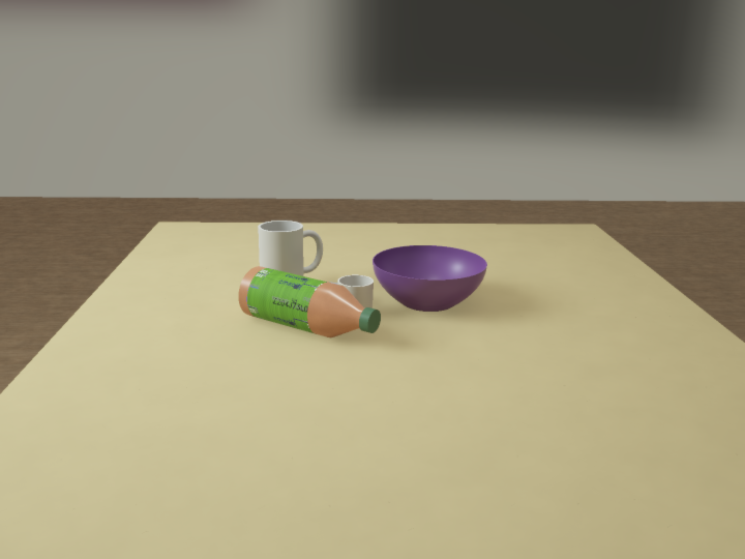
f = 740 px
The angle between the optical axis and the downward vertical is 71°.
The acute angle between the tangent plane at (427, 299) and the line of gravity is 37°.
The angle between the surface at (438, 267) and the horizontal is 55°.
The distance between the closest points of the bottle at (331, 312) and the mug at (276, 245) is 4.5cm.
